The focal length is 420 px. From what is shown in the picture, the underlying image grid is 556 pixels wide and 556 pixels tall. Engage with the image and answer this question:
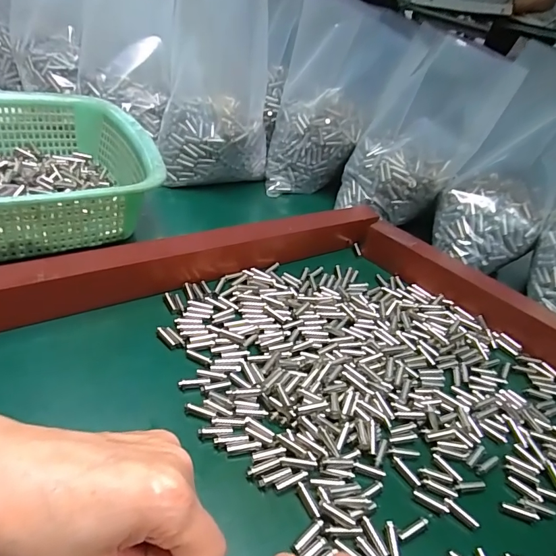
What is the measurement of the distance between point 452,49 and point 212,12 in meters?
0.257

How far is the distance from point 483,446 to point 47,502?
0.261 meters

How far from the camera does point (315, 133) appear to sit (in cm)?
51.2

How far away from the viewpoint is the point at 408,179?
463mm

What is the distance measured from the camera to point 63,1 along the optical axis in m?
0.569

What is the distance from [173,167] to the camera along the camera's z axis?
0.500 meters

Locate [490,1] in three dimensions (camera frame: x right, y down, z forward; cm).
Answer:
(73.2, -95.3, 146.6)

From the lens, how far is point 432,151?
1.596 feet

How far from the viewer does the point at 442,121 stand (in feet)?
1.562

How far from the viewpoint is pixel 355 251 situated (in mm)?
465

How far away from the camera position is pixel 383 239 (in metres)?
0.447

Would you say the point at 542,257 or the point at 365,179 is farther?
the point at 365,179

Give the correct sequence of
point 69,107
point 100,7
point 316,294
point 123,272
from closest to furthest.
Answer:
point 123,272, point 316,294, point 69,107, point 100,7

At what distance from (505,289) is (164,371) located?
1.041ft

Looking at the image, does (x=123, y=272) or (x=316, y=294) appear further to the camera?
(x=316, y=294)

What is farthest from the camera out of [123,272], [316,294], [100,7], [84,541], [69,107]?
[100,7]

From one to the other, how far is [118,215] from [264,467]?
24.3cm

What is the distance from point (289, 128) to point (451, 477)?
41.5 cm

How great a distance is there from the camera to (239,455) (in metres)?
0.260

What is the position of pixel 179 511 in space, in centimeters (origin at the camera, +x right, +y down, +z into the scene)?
(-3.7, 8.9, 16.2)

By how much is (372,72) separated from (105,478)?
48.9 cm

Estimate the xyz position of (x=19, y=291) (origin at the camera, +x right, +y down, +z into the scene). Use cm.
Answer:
(-17.4, 0.9, 28.6)

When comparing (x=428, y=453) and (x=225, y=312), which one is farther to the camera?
(x=225, y=312)
